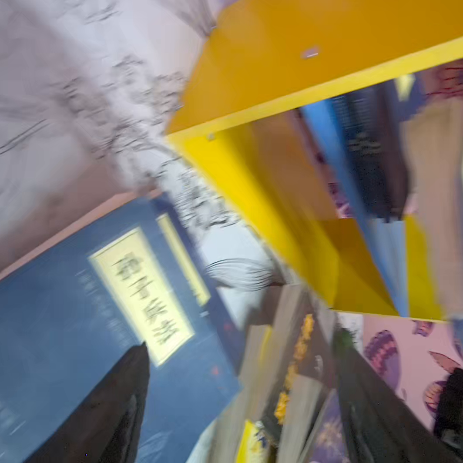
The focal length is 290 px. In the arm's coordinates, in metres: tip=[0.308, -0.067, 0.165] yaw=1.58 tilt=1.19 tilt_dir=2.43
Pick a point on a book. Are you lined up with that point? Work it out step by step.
Book: at (1, 364)
Going straight down, the gripper lands at: (37, 340)
Offset right in the image: about -0.012 m
Offset up in the image: about -0.009 m
Image right, in the arm's axes = (cos(yaw), sin(yaw)) = (cos(1.58), sin(1.58)) = (-0.009, 1.000)
Image up, in the arm's axes = (-sin(yaw), cos(yaw)) = (-1.000, -0.009)
Move = offset right * image right + offset up * image up = -0.012 * (-0.009, 1.000) + (-0.009) * (-1.000, -0.009) = (0.009, -0.012) m
Goal = tip + move = (0.308, -0.067) + (0.009, -0.012) = (0.317, -0.079) m
Length of the move = sqrt(0.009^2 + (-0.012)^2) = 0.015 m
Lined up (within 0.02 m)? 0.015 < 0.02, so yes
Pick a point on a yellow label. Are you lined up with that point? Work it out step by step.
Yellow label: at (126, 265)
Going straight down, the gripper lands at: (37, 340)
Offset right in the image: about 0.035 m
Offset up in the image: about 0.038 m
Image right, in the arm's axes = (cos(yaw), sin(yaw)) = (cos(1.58), sin(1.58)) = (-0.009, 1.000)
Image up, in the arm's axes = (-sin(yaw), cos(yaw)) = (-1.000, -0.009)
Move = offset right * image right + offset up * image up = 0.035 * (-0.009, 1.000) + 0.038 * (-1.000, -0.009) = (-0.038, 0.035) m
Goal = tip + move = (0.308, -0.067) + (-0.038, 0.035) = (0.270, -0.032) m
Length of the move = sqrt((-0.038)^2 + 0.035^2) = 0.052 m
Lined up (within 0.02 m)? 0.052 >= 0.02, so no
